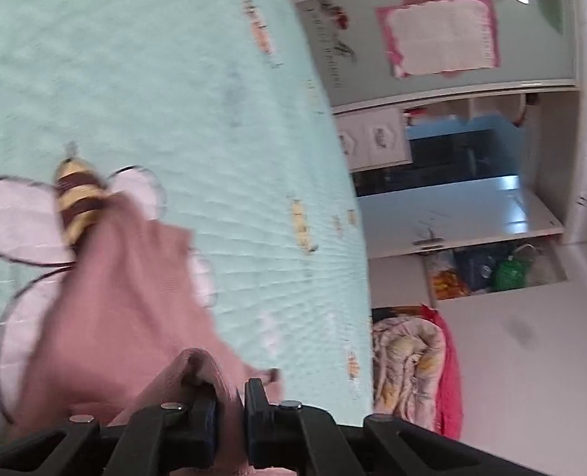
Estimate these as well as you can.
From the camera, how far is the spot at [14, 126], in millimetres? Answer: 145 mm
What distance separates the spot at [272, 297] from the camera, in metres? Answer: 0.453 m
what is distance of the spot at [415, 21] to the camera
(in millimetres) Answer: 1955 mm
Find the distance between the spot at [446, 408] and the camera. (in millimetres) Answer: 1767 mm
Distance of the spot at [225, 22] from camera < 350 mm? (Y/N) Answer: N
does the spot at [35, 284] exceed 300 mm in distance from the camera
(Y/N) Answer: N
